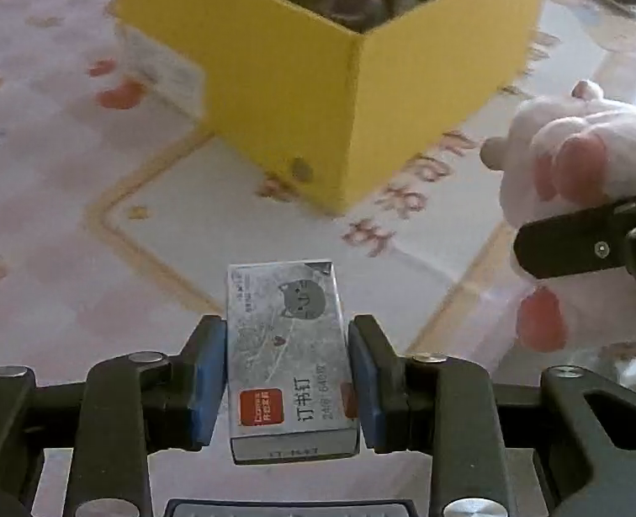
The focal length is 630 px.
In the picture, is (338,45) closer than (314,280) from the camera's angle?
No

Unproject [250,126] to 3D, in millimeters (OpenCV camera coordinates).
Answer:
(-42, -81, 380)

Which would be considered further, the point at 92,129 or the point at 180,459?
the point at 92,129

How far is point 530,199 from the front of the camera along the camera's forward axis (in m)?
0.19

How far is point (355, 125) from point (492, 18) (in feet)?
0.47

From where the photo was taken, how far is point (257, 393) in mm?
136

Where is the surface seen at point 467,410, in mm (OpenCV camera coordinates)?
(21, 22, 87)

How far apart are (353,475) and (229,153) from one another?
0.738 feet

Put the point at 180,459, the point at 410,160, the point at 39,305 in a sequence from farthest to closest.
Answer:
1. the point at 410,160
2. the point at 39,305
3. the point at 180,459

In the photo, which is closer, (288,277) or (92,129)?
(288,277)

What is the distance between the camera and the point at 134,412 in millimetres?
84

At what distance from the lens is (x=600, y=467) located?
0.07m

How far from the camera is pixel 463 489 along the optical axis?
7.0 cm

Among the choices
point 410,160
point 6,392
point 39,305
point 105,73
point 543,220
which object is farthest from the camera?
point 105,73

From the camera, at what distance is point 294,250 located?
1.154 ft

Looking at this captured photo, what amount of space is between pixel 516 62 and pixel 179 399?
44.4cm

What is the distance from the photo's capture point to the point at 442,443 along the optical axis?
0.259 feet

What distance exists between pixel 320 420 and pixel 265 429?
0.039 ft

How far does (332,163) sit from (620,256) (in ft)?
0.67

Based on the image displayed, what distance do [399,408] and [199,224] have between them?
0.28 metres

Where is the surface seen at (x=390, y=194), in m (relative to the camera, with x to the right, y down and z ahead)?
(0.045, -0.039, 0.384)

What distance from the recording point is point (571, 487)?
7.5 centimetres

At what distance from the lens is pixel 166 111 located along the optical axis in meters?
0.43
